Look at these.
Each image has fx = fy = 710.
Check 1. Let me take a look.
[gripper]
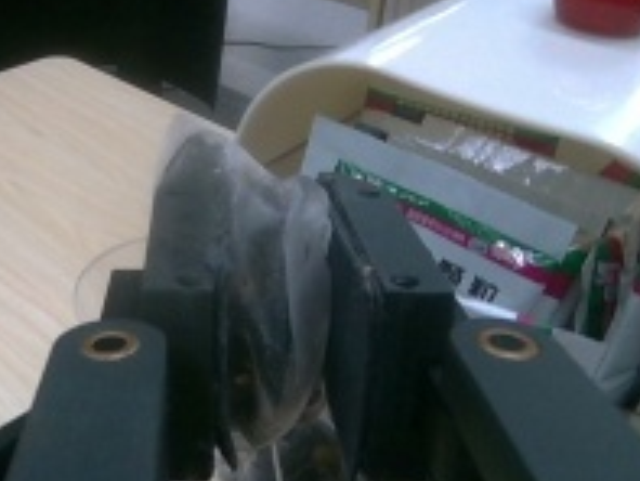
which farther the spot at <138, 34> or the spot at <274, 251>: the spot at <138, 34>
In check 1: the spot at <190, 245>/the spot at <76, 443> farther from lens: the spot at <190, 245>
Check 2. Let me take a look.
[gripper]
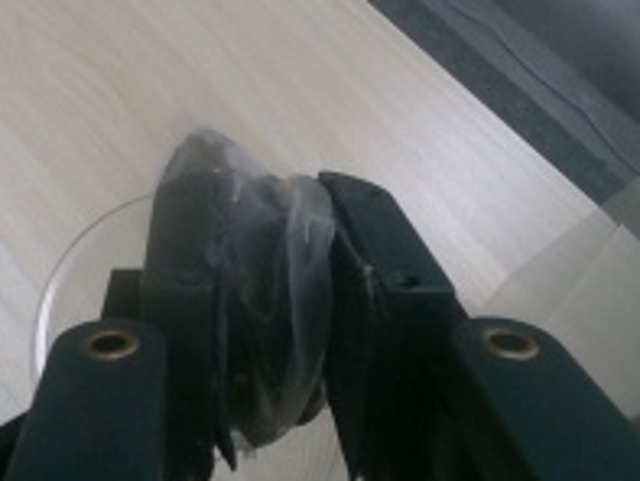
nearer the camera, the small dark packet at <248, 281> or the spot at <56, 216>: the small dark packet at <248, 281>
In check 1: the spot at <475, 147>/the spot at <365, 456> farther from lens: the spot at <475, 147>
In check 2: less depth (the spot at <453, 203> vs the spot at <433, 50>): the spot at <453, 203>
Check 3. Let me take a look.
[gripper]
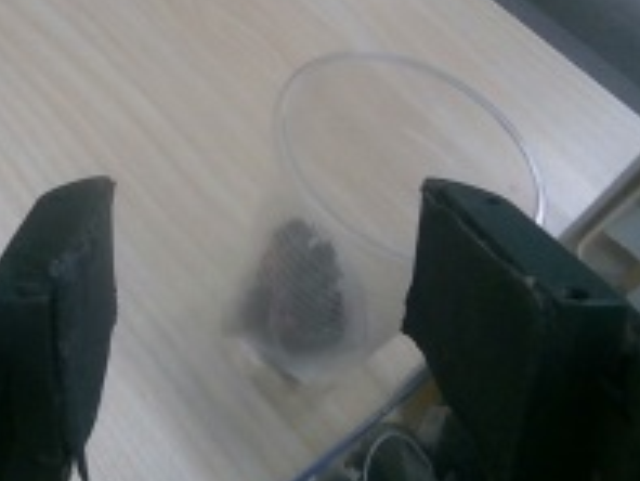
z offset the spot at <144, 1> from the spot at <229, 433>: 0.094 metres
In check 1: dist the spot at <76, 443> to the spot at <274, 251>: 0.042 metres
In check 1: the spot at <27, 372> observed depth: 0.343 metres
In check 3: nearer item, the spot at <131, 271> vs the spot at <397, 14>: the spot at <131, 271>
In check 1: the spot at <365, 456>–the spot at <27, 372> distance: 0.302 metres
